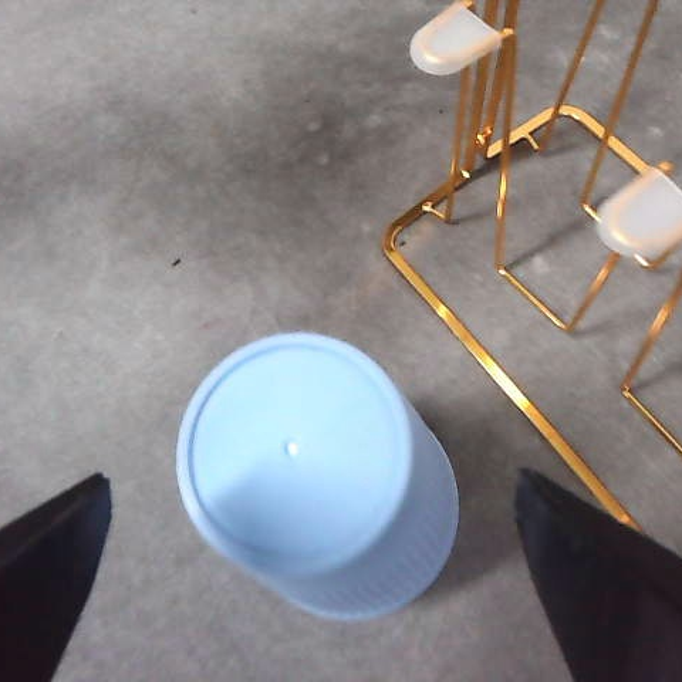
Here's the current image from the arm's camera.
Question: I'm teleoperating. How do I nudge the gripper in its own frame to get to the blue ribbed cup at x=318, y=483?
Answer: right by 0.001 m; down by 0.020 m; forward by 0.033 m

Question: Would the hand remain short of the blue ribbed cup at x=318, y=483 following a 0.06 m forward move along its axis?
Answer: nope

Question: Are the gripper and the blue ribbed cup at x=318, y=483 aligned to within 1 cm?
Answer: nope

